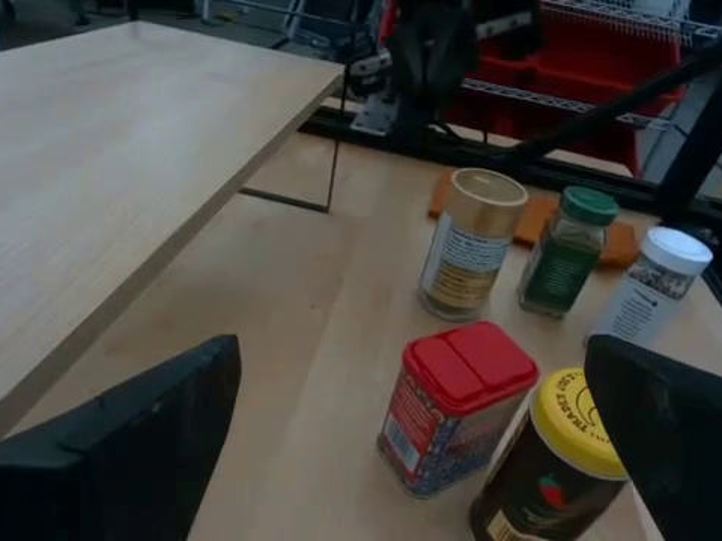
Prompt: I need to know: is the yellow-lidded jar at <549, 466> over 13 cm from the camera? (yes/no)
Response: Yes.

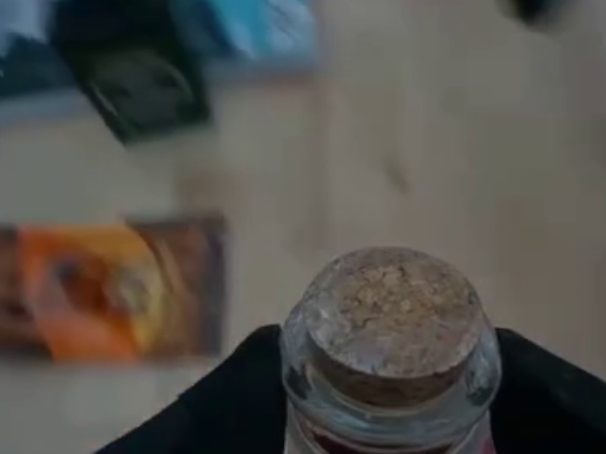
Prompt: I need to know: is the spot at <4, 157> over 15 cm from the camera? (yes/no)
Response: Yes.

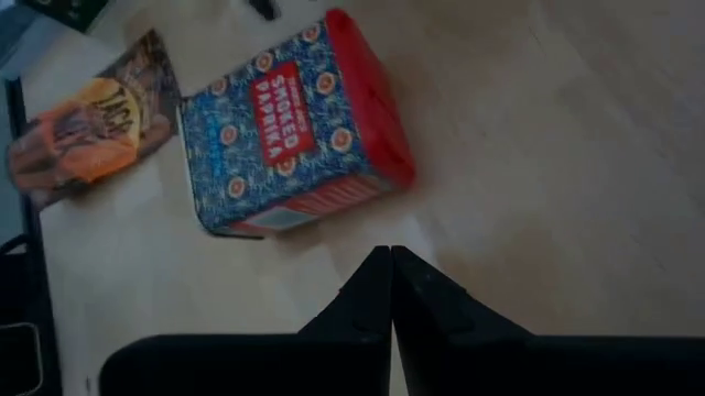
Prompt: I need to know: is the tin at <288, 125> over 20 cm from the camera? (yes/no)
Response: No.

